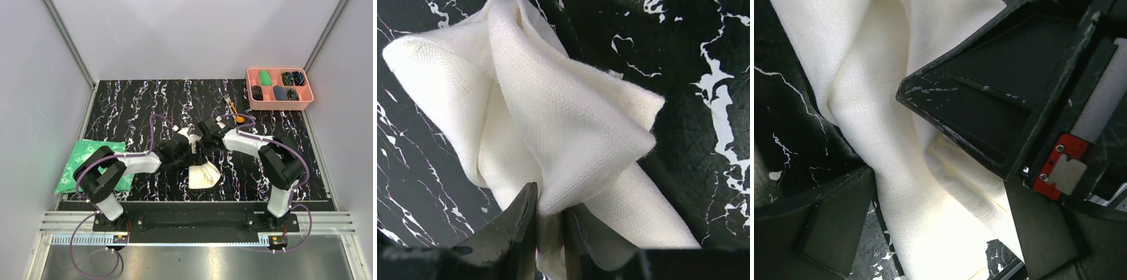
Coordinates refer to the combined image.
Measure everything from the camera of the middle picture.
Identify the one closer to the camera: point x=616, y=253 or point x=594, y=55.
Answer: point x=616, y=253
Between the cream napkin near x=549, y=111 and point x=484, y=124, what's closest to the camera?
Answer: the cream napkin near x=549, y=111
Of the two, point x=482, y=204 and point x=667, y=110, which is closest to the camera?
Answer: point x=667, y=110
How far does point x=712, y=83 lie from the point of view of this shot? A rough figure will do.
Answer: about 12cm
